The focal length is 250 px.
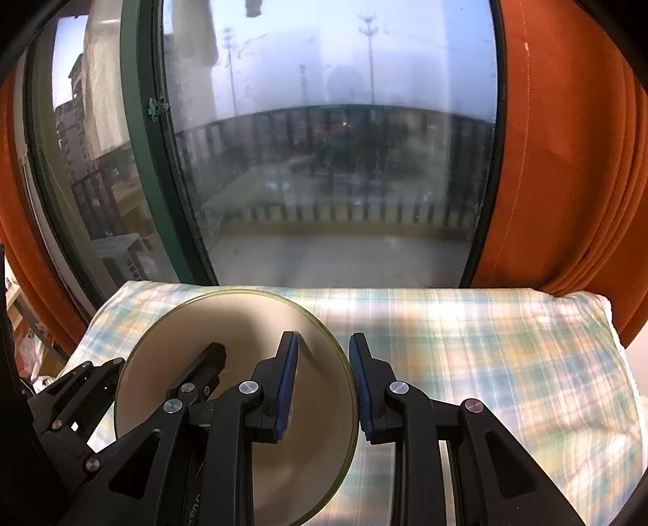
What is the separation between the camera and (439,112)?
349 millimetres

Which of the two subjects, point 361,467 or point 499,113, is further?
point 499,113

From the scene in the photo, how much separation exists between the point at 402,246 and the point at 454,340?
294 mm

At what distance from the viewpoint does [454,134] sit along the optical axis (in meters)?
0.371

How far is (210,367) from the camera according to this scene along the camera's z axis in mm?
126

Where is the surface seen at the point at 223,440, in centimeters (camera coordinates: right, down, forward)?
(-2.7, 4.5, 5.4)

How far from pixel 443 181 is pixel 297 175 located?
0.990 ft

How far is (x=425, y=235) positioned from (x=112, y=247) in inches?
48.16

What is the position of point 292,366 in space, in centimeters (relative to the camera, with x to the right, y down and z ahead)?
(-1.2, 3.6, 9.8)

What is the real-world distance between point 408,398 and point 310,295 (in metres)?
0.332

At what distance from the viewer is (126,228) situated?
74.2cm

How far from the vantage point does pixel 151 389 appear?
4.39 inches

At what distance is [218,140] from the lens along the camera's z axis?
437 mm

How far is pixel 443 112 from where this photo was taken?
0.348 metres

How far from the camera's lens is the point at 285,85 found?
355 mm

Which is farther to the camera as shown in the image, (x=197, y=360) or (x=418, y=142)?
(x=418, y=142)
